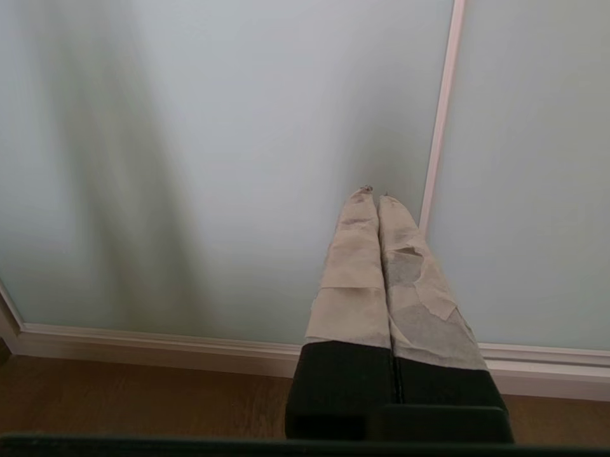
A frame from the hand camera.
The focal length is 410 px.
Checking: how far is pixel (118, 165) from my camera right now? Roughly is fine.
64 cm

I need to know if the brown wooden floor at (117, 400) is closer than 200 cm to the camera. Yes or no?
Yes

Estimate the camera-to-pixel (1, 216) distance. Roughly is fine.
74 cm

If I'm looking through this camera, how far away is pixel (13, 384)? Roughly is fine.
88 cm

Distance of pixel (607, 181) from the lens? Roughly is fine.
53 cm

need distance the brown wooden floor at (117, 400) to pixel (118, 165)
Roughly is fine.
48 cm

